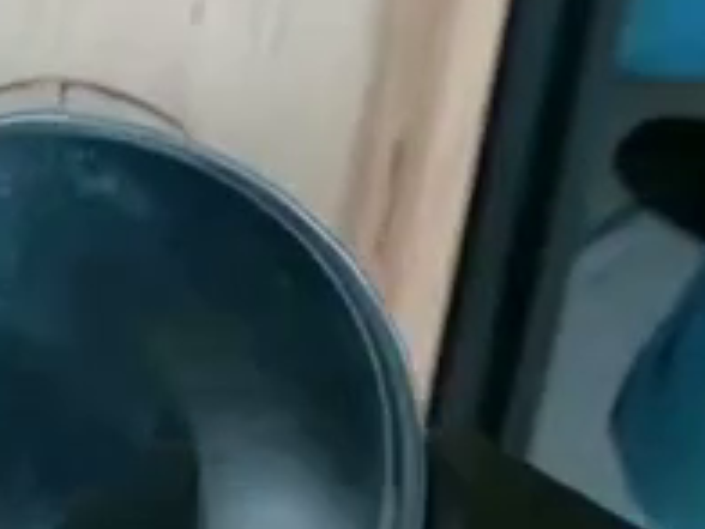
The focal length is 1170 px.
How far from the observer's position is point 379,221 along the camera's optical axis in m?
0.204

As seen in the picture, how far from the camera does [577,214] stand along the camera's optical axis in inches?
8.38

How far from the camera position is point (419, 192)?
20.5 cm

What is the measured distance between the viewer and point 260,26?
0.193 metres

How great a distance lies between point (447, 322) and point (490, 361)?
0.010m

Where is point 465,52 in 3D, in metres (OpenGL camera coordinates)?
(0.018, 0.036, -0.203)

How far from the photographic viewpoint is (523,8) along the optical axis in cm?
20.4

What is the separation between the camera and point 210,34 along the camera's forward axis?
0.625 ft

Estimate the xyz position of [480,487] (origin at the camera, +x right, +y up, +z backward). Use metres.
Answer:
(0.009, -0.017, -0.092)

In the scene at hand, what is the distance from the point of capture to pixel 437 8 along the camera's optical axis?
0.655 ft

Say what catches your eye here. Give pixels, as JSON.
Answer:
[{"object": "silvery can", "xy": [41, 433]}]

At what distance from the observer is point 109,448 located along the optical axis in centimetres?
12.3
